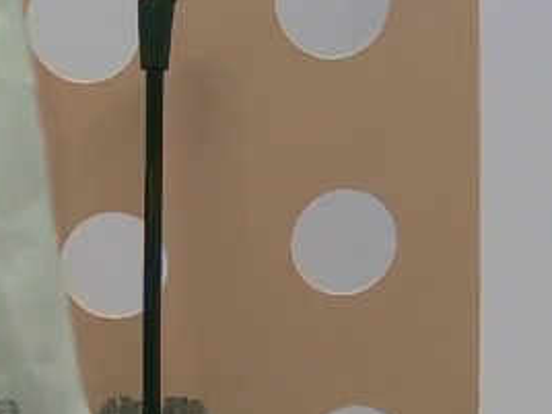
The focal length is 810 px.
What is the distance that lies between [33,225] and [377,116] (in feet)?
0.228

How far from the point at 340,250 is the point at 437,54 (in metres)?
0.042

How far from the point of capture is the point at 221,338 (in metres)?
0.161

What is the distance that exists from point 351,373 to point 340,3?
0.073 metres

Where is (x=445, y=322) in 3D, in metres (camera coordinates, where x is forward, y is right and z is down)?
(0.175, 0.036, 0.025)

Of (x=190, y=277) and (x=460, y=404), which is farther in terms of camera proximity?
(x=460, y=404)

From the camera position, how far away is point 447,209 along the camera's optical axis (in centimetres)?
17.2

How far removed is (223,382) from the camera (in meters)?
0.163

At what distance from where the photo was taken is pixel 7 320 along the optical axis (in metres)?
0.143

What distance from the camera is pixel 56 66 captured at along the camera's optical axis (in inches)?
5.85

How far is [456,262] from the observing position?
175mm

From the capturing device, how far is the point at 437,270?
173 millimetres

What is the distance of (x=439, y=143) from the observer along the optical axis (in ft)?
0.555

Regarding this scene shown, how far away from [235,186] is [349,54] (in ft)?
0.107

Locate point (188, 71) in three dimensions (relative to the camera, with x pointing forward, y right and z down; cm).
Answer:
(15.3, -1.7, -2.5)

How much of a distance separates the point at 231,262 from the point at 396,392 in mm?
47

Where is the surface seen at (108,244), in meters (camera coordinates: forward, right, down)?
(0.154, -0.032, 0.007)

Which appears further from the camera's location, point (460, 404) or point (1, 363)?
point (460, 404)

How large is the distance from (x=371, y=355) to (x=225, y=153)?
2.07 inches

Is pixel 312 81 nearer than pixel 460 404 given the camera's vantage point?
Yes

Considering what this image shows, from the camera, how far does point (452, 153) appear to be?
6.72 inches
